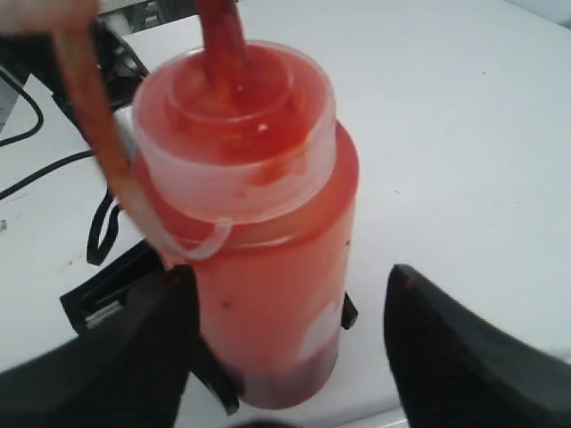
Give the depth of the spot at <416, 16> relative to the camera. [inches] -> 25.6 in
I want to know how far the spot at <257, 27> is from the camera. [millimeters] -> 746 mm
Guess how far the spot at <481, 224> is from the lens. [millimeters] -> 327 mm
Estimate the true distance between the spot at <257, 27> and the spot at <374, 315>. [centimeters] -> 59.6 cm
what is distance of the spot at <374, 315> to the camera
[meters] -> 0.286 m
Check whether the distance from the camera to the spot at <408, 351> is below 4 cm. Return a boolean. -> False
